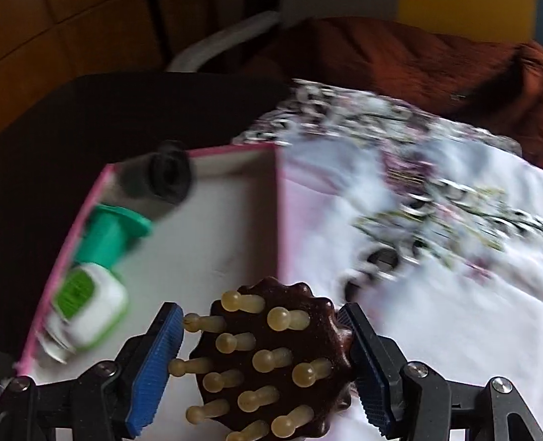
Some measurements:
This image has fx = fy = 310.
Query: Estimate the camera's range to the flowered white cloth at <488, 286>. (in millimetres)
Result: 204 mm
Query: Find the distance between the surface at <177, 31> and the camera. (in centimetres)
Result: 106.4 cm
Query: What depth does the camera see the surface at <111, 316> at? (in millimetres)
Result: 190 mm
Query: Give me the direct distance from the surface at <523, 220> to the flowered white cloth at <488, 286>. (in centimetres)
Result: 10.4 cm
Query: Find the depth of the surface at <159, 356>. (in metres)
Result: 0.086 m
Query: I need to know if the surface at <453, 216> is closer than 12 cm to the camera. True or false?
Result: false
